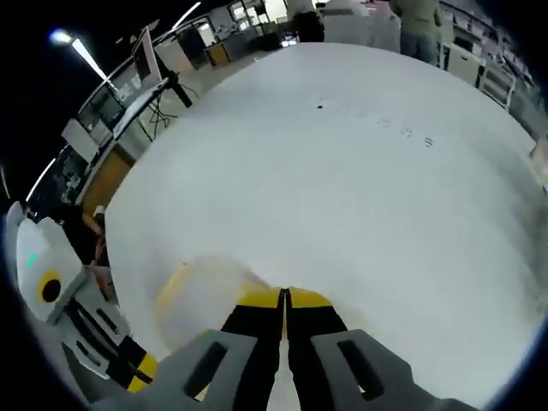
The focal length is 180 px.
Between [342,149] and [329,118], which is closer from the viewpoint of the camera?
[342,149]

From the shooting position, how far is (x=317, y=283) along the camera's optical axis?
0.175 meters

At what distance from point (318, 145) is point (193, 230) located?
0.230m

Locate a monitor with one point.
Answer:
(150, 56)

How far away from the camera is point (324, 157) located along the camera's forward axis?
24.7 centimetres

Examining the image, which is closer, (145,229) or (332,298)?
(332,298)

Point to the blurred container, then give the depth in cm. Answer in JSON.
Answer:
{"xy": [201, 295], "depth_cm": 20.0}

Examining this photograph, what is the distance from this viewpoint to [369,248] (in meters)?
0.176

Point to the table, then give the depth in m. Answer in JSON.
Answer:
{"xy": [342, 154], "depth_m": 0.242}

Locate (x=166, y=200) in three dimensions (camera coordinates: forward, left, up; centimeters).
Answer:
(30.5, 22.5, 1.5)

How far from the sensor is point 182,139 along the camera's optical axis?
404mm

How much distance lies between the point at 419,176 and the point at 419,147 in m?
0.062

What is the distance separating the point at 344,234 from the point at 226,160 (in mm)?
230

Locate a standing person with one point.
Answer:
[419,26]

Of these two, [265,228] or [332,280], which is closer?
[332,280]

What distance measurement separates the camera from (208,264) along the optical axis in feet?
0.719

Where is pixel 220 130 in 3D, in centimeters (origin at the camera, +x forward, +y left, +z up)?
(36.0, 13.4, 17.3)

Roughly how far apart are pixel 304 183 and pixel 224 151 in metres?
0.174

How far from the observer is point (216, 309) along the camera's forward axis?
18.8 centimetres

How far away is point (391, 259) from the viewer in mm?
163

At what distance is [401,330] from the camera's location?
124 millimetres
